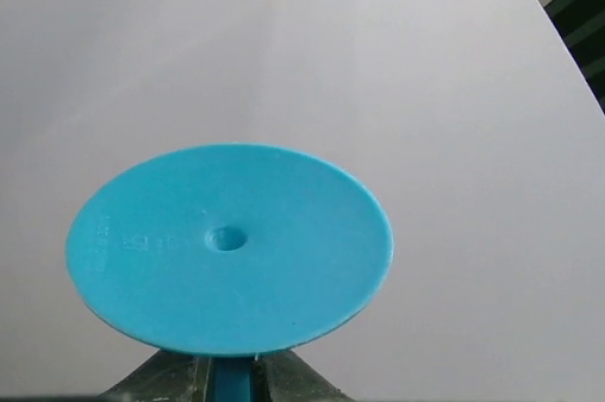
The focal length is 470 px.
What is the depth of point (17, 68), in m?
0.604
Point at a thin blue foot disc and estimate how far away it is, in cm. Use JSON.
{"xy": [222, 250], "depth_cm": 10.4}
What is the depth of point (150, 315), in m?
0.093
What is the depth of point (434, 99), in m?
0.536
